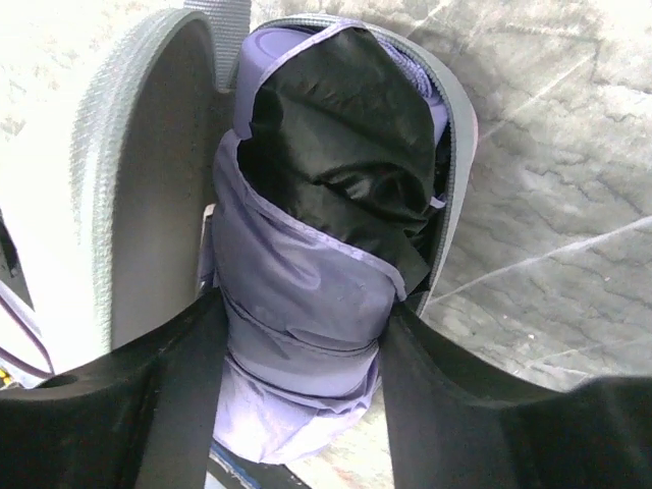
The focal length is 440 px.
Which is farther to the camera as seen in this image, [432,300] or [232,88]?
[432,300]

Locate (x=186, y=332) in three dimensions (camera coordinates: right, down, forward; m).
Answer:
(-0.032, 0.020, 0.102)

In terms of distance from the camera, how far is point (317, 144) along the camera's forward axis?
0.106 metres

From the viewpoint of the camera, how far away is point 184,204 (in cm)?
12.3

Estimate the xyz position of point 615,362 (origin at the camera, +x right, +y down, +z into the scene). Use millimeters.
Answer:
(89, 36, 135)

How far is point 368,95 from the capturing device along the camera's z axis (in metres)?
0.104

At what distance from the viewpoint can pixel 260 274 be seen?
120 millimetres

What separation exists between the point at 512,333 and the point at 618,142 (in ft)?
0.232

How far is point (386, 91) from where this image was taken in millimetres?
103

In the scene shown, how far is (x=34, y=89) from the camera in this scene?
0.797ft

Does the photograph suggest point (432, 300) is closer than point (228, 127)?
No

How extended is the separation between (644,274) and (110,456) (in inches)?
5.15

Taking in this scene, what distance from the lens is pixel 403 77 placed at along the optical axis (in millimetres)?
104

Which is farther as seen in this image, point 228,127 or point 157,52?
point 228,127

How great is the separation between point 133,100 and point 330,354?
8.3 centimetres

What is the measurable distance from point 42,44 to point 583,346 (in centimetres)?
27.1

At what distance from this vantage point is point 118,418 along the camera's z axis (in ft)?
0.219

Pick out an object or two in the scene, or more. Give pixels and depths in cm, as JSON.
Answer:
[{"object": "bench", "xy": [594, 204], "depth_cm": 11.6}, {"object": "unzipped grey-rimmed sleeve", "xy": [146, 183], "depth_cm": 10.2}, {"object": "folded umbrella", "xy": [319, 276], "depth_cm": 11.5}]
